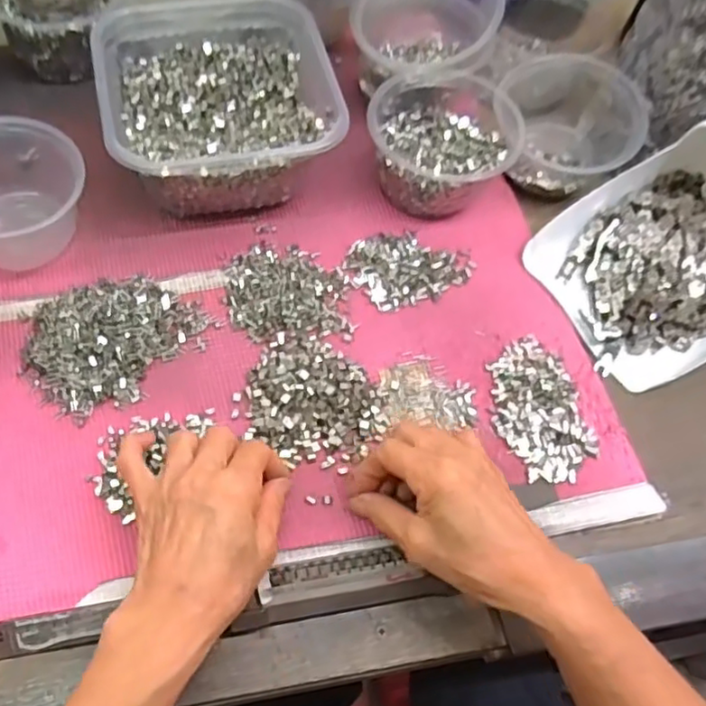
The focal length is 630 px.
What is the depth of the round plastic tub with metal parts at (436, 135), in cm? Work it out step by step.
Endpoints: (367, 130), (525, 130)
Actual span ≈ 12.6 cm
Span in pixels = 525 − 367 = 158 px
Depth = focal length × actual span ÷ span in pixels = 630 × 12.6 ÷ 158 = 50.2 cm
